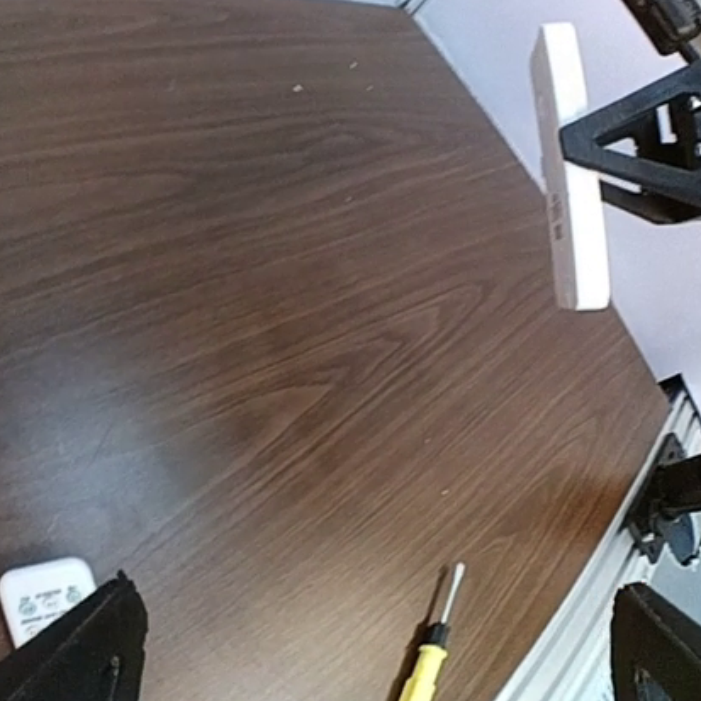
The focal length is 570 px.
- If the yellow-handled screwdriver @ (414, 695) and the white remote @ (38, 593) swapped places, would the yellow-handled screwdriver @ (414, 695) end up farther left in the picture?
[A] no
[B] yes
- [B]
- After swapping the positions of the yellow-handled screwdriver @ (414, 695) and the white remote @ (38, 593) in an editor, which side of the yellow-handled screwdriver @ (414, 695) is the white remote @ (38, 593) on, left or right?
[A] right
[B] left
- [A]
